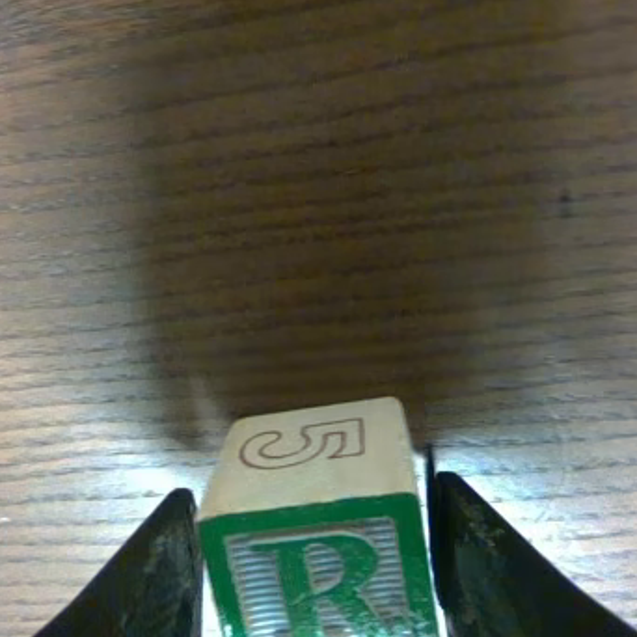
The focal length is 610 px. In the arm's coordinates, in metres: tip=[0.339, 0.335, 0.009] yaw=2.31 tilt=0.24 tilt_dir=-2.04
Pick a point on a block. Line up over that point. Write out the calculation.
Block: pixel (311, 533)
Spot straight below the gripper: (298, 536)
Offset right in the image ~ 0.002 m
Offset up in the image ~ 0.009 m
Image right, in the arm's axes = (cos(yaw), sin(yaw)) = (cos(2.31), sin(2.31)) = (-0.674, 0.739)
Image up, in the arm's axes = (-sin(yaw), cos(yaw)) = (-0.739, -0.674)
Move = offset right * image right + offset up * image up = 0.002 * (-0.674, 0.739) + 0.009 * (-0.739, -0.674) = (-0.008, -0.005) m
New position = tip + move = (0.339, 0.335) + (-0.008, -0.005) = (0.331, 0.330) m
Length of the move = sqrt((-0.008)**2 + (-0.005)**2) = 0.009 m
Already lined up (within 0.02 m)? 0.009 < 0.02, so yes
